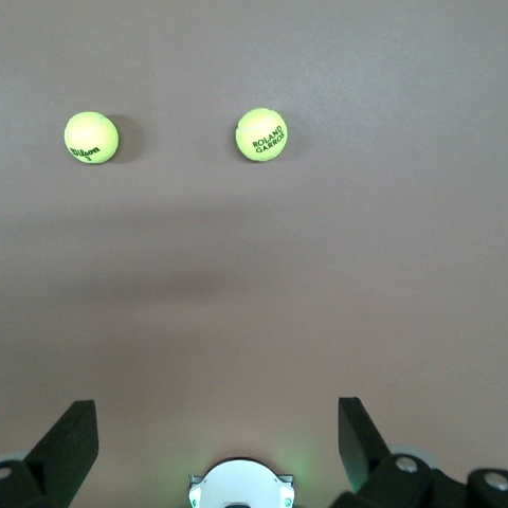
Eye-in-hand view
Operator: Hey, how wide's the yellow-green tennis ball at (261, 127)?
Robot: about 66 millimeters
